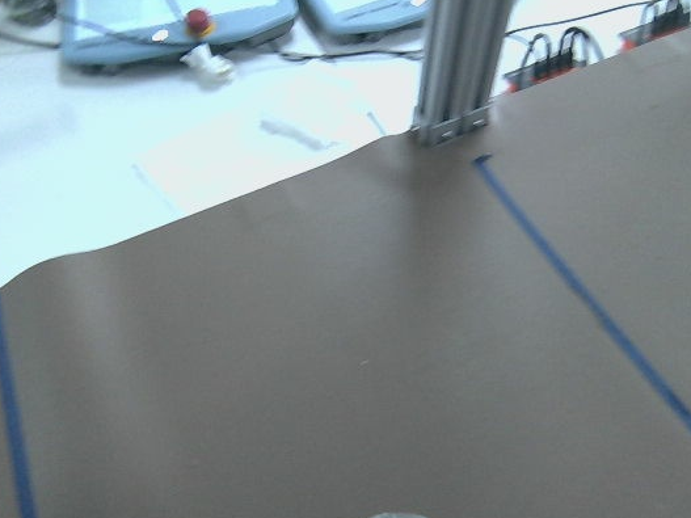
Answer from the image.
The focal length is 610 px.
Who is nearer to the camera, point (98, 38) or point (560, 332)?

point (560, 332)

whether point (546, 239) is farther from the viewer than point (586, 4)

No

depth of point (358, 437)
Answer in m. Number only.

0.371

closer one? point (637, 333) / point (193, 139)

point (637, 333)

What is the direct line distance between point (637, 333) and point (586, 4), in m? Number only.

0.483

